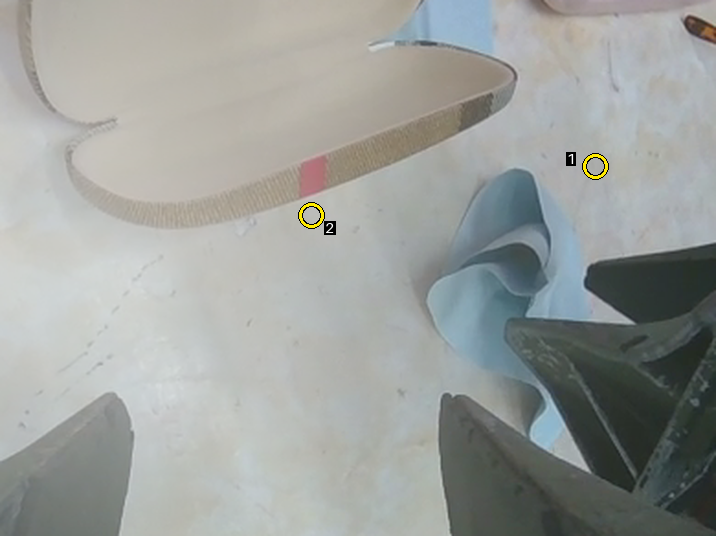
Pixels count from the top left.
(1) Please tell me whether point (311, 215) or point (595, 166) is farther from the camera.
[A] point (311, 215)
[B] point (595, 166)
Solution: B
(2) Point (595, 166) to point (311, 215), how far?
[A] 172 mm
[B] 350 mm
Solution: A
